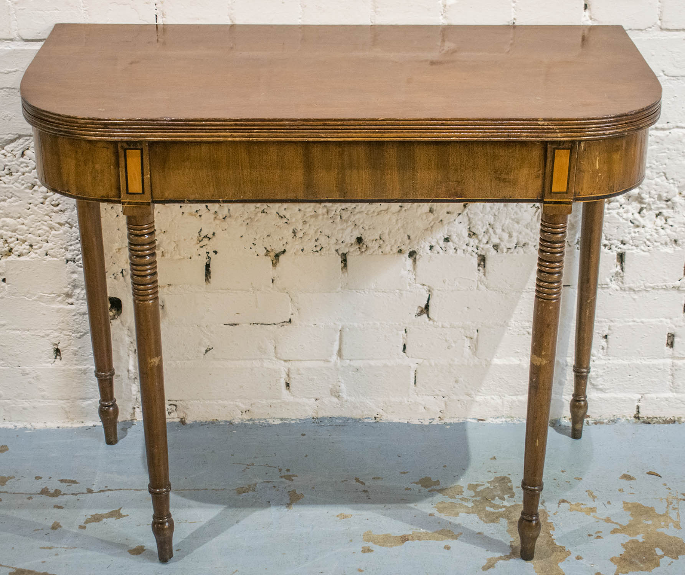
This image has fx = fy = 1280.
### For a 0.5 metres opening, is the wooden table near 337,153 narrow enough? (yes/no)
no

### What distance is the table apron near 346,170 from the camera at? Report lengths in metres.
1.69

### What's the distance to the painted brick near 357,306 from the camera position? Report lengths in metres.
2.25

### Estimate depth: the wooden table near 337,153. Report lengths in metres.
1.68

